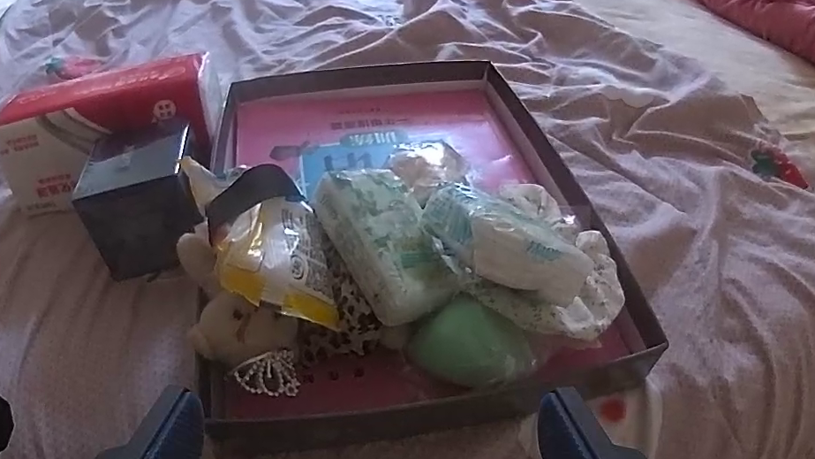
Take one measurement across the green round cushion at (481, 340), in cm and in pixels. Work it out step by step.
Real span ≈ 3.7 cm
Opposite edges: (454, 384), (498, 315)
Span in the image = sqrt((498 - 454)^2 + (384 - 315)^2) = 82 px
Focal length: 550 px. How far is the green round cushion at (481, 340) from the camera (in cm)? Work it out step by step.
Depth = focal length * real span / span in the image = 550 * 3.7 / 82 = 24.8 cm
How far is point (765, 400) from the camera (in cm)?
25.9
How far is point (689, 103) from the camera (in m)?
0.410
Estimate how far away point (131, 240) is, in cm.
32.1
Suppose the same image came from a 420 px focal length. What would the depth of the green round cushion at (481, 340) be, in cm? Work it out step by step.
Depth = focal length * real span / span in the image = 420 * 3.7 / 82 = 19.0 cm
